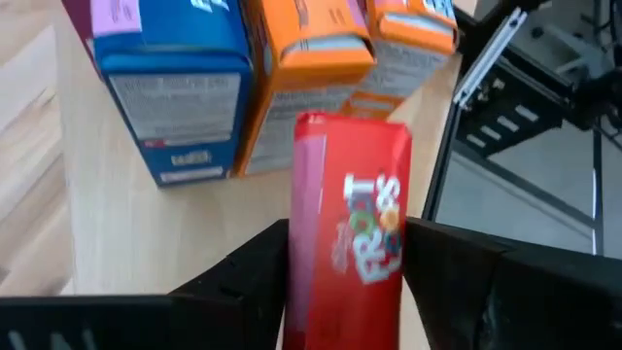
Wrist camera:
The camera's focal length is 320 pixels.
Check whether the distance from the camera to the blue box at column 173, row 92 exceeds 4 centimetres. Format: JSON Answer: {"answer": true}
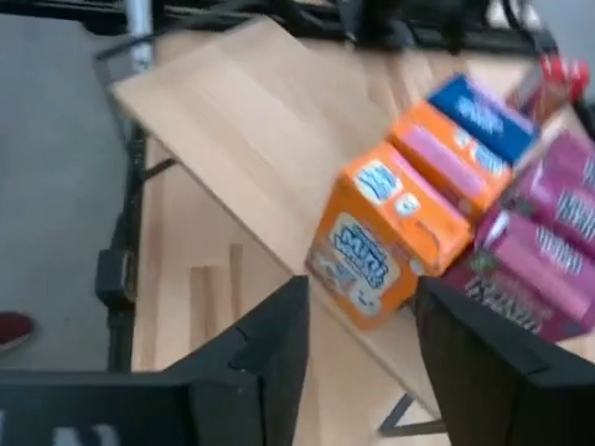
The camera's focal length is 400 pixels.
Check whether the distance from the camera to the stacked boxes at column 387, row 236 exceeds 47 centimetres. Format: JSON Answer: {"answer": false}
